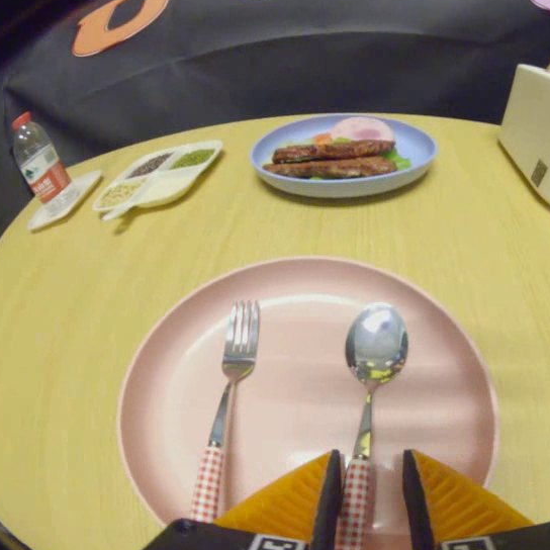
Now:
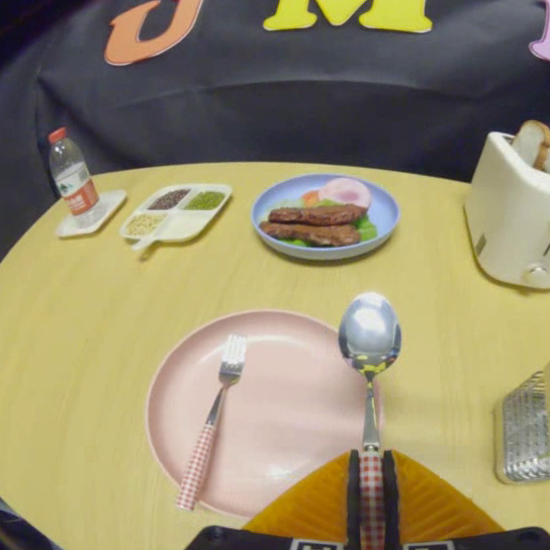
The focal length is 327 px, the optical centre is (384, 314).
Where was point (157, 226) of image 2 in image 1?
[134, 193]
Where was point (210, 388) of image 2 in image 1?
[213, 385]
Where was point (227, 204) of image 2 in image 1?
[219, 158]
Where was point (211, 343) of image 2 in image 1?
[214, 312]
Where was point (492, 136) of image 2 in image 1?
[523, 68]
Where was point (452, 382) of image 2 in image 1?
out of view
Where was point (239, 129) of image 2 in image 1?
[225, 92]
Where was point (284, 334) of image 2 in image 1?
[315, 289]
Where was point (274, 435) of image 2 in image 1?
[323, 445]
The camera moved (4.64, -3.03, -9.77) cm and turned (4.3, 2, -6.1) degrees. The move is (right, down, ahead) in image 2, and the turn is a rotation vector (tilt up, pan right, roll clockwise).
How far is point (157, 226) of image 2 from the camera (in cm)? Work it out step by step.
In image 1: (134, 193)
Lens distortion: too large to triangulate
Depth ≈ 37.4 cm
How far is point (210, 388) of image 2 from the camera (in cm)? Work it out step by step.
In image 1: (213, 385)
Lens distortion: too large to triangulate
Depth ≈ 26.1 cm
